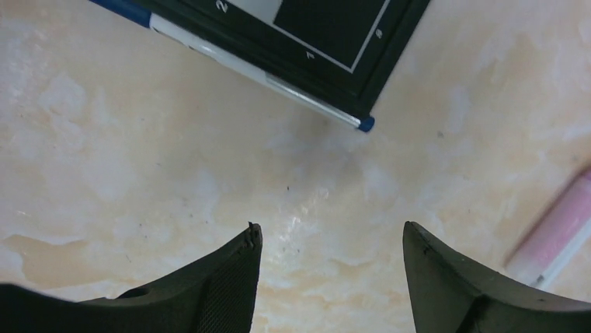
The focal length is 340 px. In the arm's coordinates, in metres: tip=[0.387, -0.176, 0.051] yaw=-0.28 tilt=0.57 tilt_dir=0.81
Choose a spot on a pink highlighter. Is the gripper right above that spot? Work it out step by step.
Pink highlighter: pixel (565, 227)
Going straight down, the gripper lands at: (317, 201)
Error right in the image: about 0.160 m
Error up in the image: about -0.030 m
Image right, in the arm's axes = (cos(yaw), sin(yaw)) = (cos(-0.28), sin(-0.28)) = (0.961, -0.276)
Image up, in the arm's axes = (-sin(yaw), cos(yaw)) = (0.276, 0.961)
Move = error right * image right + error up * image up = 0.160 * (0.961, -0.276) + (-0.030) * (0.276, 0.961) = (0.145, -0.073) m
Target = tip + move = (0.387, -0.176) + (0.145, -0.073) = (0.532, -0.249) m
Distance to move = sqrt(0.145^2 + (-0.073)^2) = 0.162 m
Lined up (within 0.02 m)? 0.162 >= 0.02, so no
